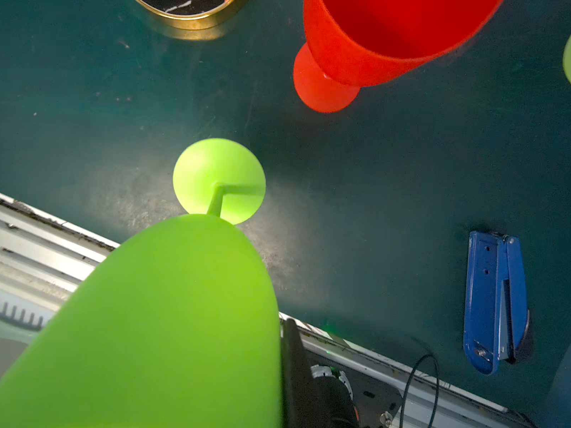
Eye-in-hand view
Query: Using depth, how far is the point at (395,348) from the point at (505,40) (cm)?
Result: Measured point to point, the point at (395,348) and the point at (505,40) are 35.2 centimetres apart.
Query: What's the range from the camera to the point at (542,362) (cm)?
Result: Relative to the camera, the point at (542,362) sits at a depth of 33.9 centimetres.
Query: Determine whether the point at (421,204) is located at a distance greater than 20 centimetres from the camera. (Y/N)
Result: Y
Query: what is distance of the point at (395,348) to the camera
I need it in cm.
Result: The point at (395,348) has a depth from the camera of 32.6 centimetres.
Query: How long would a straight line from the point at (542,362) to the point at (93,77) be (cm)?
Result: The estimated distance from the point at (93,77) to the point at (542,362) is 62.9 centimetres.
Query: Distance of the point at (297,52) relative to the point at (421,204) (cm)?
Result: Measured point to point, the point at (421,204) and the point at (297,52) are 21.1 centimetres apart.
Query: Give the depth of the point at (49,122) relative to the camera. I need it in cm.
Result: From the lens, the point at (49,122) is about 24.8 centimetres away.
